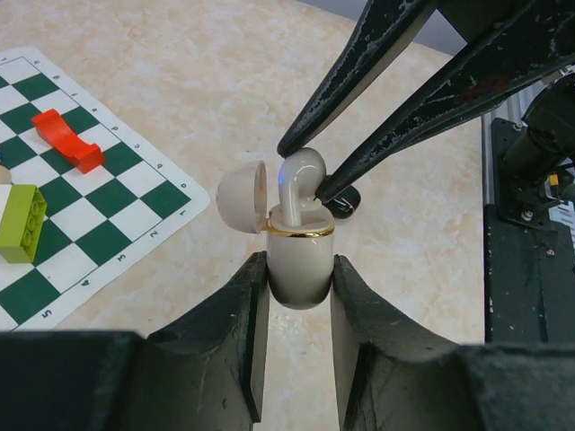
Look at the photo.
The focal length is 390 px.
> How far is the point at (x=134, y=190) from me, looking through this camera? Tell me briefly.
It's about 41 centimeters away.
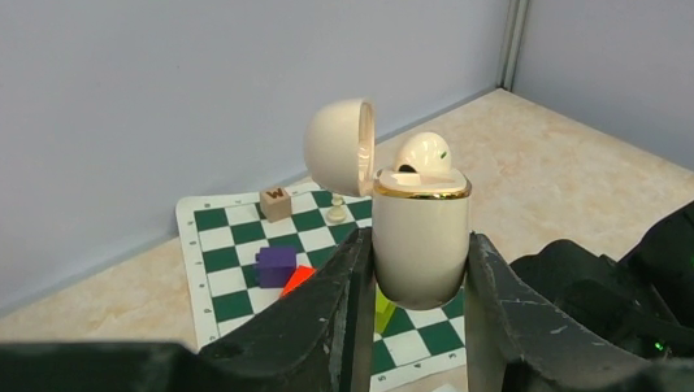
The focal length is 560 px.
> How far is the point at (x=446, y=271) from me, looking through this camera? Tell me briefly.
It's about 12 centimeters away.
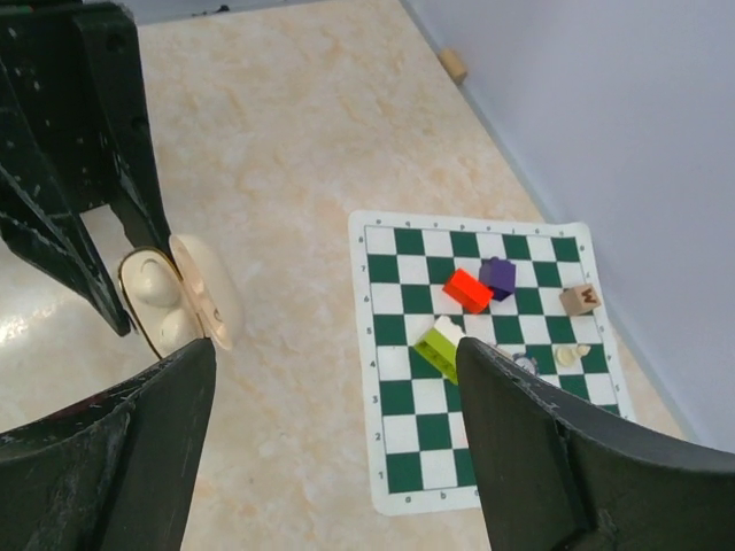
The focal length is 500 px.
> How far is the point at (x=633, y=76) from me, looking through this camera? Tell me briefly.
It's about 56 centimeters away.
